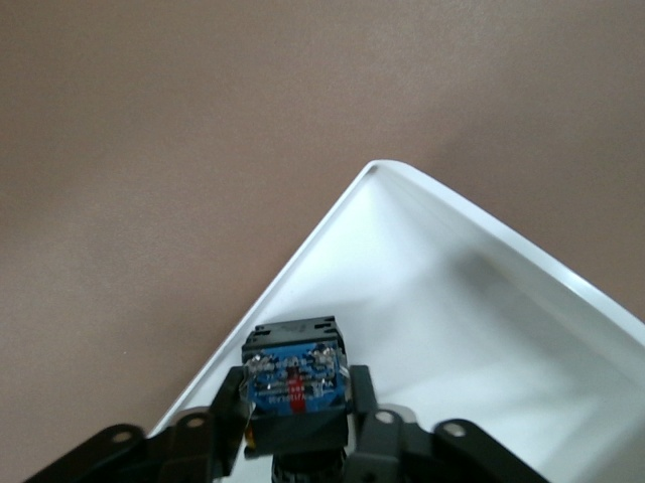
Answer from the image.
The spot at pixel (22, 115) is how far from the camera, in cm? around 21.7 cm
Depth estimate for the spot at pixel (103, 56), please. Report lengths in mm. around 214 mm
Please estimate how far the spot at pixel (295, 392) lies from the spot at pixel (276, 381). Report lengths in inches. around 0.3 in
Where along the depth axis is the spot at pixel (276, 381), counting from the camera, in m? around 0.130 m
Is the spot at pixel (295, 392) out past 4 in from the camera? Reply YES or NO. YES
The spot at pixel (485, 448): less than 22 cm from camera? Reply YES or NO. YES
